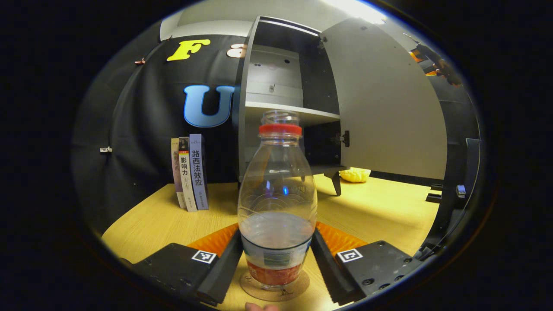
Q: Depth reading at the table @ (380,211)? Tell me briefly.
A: It's 31.7 centimeters away.
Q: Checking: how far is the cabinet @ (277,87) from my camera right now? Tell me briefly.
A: Depth: 63.6 centimeters.
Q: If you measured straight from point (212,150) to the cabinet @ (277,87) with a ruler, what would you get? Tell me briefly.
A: ~51.5 centimeters
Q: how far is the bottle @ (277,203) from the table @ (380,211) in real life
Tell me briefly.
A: roughly 44.4 centimeters
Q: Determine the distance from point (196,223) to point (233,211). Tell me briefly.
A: The distance is about 13.9 centimeters.
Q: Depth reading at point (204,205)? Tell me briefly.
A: Close to 38.4 centimeters.
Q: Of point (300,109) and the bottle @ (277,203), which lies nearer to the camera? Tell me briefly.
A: The bottle @ (277,203) is the nearer one.
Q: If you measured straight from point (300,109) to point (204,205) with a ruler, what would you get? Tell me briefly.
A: The distance is about 45.3 centimeters.
